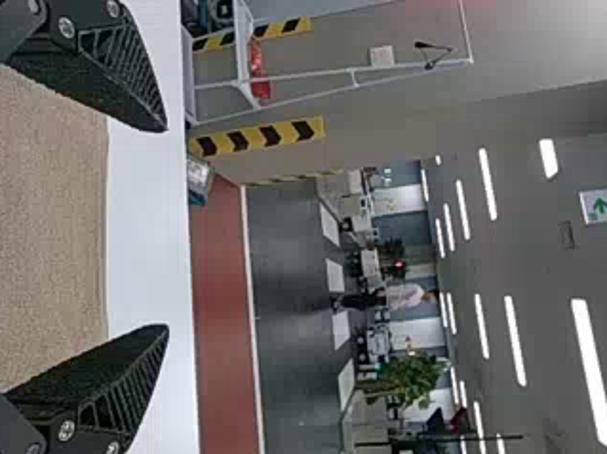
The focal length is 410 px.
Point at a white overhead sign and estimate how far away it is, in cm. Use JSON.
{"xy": [600, 200], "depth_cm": 279.8}
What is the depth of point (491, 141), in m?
2.69
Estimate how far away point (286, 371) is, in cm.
388.4
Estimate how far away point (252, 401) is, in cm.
303.0
